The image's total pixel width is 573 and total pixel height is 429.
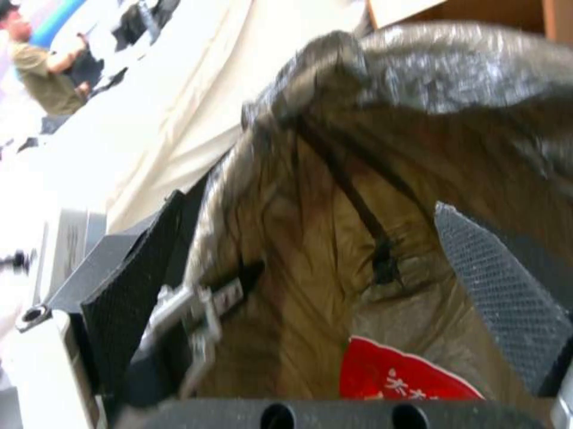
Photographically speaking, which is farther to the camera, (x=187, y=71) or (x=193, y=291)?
(x=187, y=71)

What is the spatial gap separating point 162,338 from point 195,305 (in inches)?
1.21

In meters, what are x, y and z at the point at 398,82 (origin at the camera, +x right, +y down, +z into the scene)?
(0.056, -0.051, 0.148)

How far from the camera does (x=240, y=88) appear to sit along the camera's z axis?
66.6 cm

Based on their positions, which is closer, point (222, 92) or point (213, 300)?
point (213, 300)

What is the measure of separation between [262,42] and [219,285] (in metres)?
0.58

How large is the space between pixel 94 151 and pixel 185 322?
0.49 m

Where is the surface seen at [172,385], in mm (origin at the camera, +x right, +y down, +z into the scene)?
(-66, 73, 166)

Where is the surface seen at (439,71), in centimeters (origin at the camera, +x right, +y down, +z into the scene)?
(6.8, -4.9, 13.1)

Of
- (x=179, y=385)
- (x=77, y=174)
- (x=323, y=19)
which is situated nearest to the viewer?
(x=179, y=385)

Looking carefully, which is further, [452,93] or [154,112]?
[154,112]

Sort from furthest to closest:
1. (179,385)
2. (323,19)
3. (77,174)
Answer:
(323,19) → (77,174) → (179,385)

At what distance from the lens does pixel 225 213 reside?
201mm

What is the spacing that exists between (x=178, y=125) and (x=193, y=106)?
1.66 inches

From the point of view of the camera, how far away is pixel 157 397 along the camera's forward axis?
0.504 ft

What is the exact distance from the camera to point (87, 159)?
0.54 metres

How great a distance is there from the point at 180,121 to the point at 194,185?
0.371 feet

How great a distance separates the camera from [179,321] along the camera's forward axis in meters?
0.18

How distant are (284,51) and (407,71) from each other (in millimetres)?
622

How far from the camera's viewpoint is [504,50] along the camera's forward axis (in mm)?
110

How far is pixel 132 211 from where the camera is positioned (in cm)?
57.2

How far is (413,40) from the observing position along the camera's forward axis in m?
0.13

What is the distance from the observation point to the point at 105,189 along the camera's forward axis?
53.6cm
